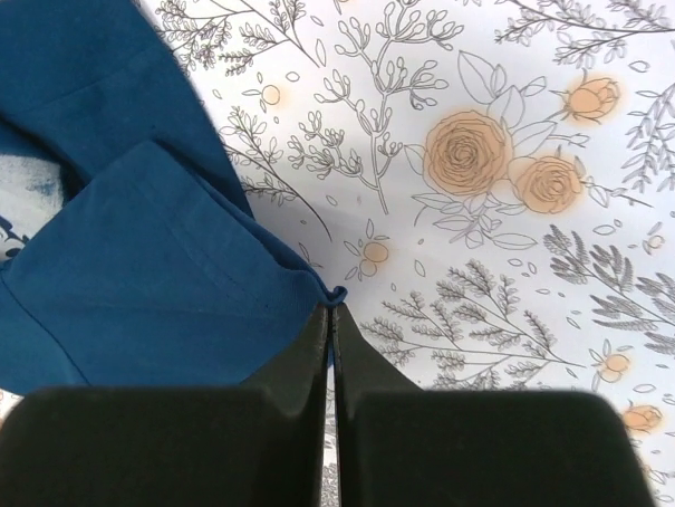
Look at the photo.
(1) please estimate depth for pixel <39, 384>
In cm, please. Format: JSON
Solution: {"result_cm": 30.0}
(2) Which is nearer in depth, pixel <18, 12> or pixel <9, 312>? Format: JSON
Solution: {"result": "pixel <18, 12>"}
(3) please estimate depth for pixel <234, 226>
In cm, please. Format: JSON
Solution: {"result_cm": 21.7}
